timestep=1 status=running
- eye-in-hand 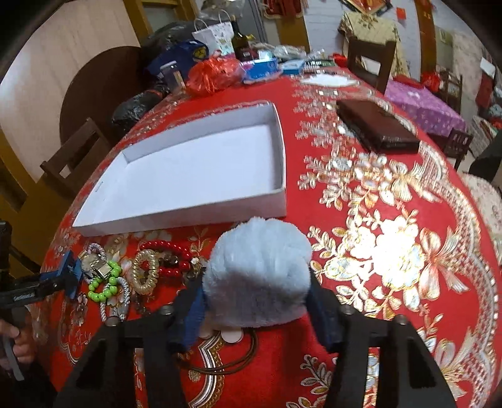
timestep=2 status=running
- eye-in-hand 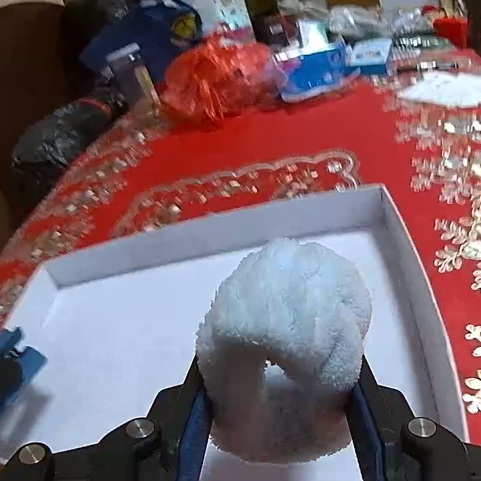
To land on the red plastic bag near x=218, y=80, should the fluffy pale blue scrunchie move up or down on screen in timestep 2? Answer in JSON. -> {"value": "up"}
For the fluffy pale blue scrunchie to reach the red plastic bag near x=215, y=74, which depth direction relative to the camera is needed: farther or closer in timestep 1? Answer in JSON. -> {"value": "farther"}
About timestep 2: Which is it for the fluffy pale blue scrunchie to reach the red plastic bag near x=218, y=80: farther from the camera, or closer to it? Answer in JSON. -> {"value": "farther"}
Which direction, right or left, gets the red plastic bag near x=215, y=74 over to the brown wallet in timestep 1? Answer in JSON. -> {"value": "right"}
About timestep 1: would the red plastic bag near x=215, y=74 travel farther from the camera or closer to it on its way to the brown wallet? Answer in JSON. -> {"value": "closer"}
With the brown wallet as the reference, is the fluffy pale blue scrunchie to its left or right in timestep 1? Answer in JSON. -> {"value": "left"}
